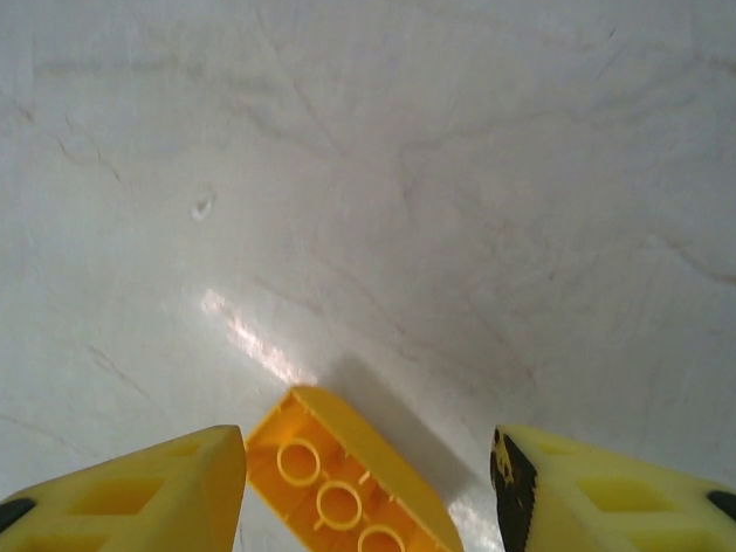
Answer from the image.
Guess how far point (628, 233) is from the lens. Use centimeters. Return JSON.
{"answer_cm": 12.5}
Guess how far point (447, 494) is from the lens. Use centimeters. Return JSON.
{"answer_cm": 14.0}
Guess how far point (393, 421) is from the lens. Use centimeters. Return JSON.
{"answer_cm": 14.4}
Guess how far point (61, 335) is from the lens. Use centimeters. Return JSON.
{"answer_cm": 17.7}
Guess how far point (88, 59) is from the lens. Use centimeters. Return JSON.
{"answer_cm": 17.1}
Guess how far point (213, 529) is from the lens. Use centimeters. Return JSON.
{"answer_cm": 7.6}
